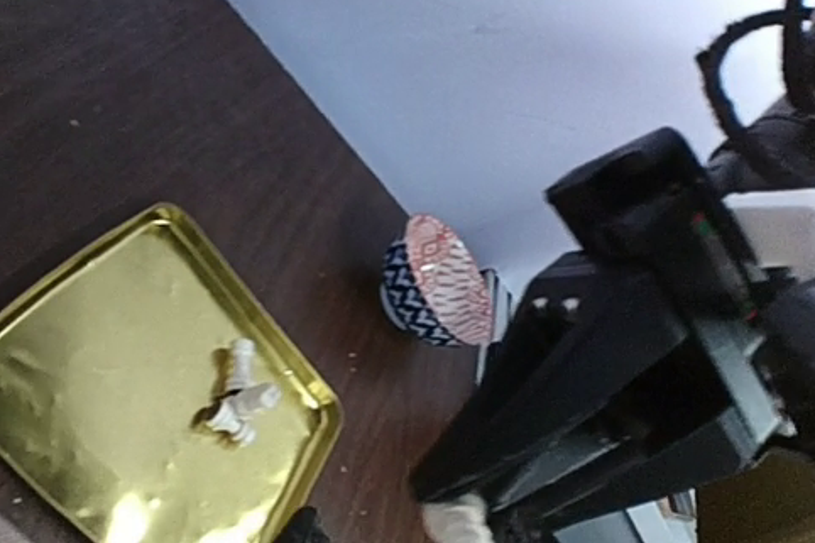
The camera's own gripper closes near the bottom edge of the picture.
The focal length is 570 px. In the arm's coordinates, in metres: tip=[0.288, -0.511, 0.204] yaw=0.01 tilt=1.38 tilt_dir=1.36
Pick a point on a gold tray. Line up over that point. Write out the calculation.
Gold tray: at (85, 383)
Going straight down, the gripper lands at: (417, 533)
Gap right in the picture ~ -0.025 m
Gap up in the picture ~ 0.093 m
Picture right, in the arm's axes = (cos(yaw), sin(yaw)) = (cos(0.01), sin(0.01)) = (1.000, 0.010)
Picture up, in the arm's axes = (-sin(yaw), cos(yaw)) = (-0.010, 1.000)
Move = gap right * picture right + gap up * picture up = -0.025 * (1.000, 0.010) + 0.093 * (-0.010, 1.000) = (-0.026, 0.093) m
New position = tip + move = (0.288, -0.511) + (-0.026, 0.093) = (0.262, -0.418) m
Length of the move = sqrt((-0.026)**2 + 0.093**2) = 0.097 m
Lined up already (within 0.02 m)? 0.097 >= 0.02, so no
